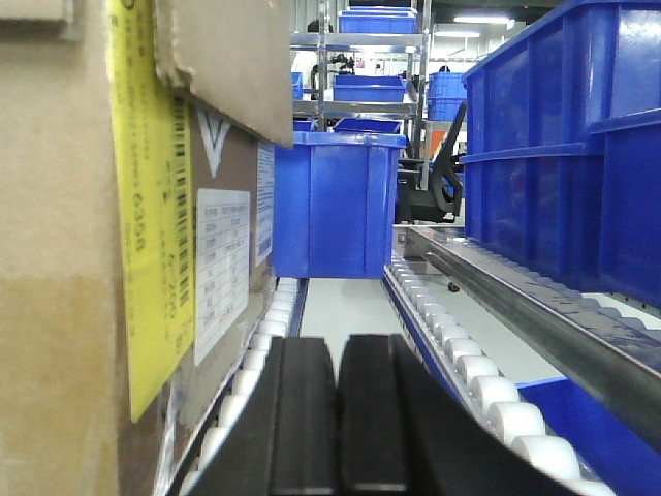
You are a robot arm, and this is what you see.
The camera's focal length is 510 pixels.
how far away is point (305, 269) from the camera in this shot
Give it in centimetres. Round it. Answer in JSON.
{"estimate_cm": 60}
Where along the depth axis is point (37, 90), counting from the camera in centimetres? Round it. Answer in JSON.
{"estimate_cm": 14}
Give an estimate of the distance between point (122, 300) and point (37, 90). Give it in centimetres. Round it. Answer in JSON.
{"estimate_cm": 6}
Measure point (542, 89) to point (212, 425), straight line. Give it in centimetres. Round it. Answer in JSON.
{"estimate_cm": 59}
